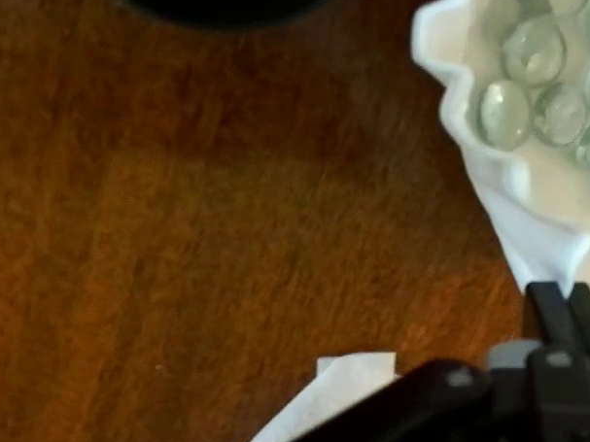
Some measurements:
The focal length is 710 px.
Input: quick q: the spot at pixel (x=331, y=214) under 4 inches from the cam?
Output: No
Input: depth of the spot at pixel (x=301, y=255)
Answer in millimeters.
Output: About 210 millimeters
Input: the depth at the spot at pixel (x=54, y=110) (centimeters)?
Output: About 17.9 centimeters
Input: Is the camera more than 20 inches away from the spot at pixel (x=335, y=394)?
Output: No
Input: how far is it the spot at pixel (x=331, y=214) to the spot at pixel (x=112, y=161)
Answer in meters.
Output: About 0.060 meters
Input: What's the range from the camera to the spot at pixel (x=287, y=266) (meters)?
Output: About 0.210 meters
